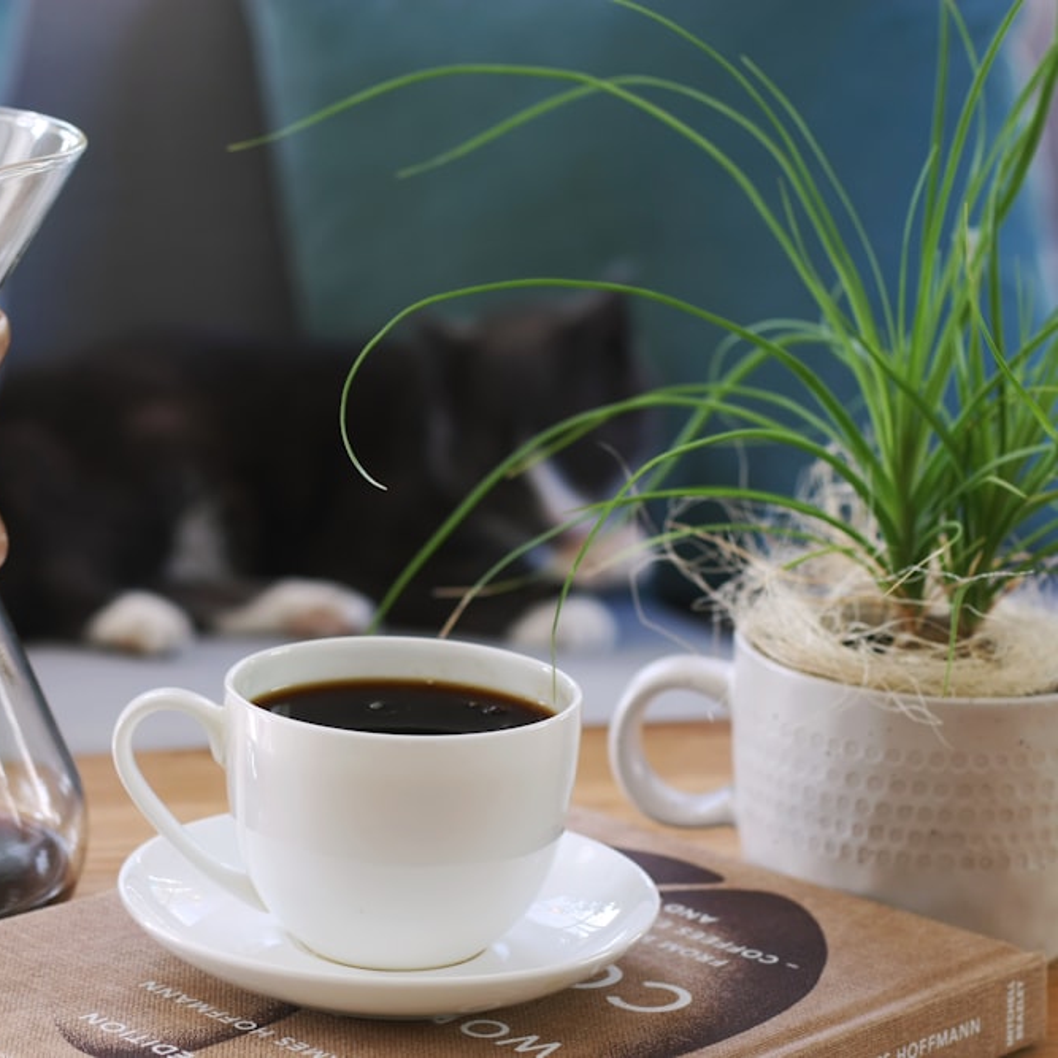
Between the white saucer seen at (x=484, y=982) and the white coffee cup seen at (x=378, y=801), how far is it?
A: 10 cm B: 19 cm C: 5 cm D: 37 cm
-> C: 5 cm
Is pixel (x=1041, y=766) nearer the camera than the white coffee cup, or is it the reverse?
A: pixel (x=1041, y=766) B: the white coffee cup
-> B: the white coffee cup
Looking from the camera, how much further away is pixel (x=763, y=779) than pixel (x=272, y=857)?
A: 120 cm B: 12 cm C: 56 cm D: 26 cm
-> B: 12 cm
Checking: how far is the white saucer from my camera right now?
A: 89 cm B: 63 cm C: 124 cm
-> B: 63 cm
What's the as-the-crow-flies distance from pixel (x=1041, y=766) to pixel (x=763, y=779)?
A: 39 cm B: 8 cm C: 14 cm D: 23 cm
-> B: 8 cm
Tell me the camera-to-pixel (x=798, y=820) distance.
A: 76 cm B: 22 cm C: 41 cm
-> A: 76 cm
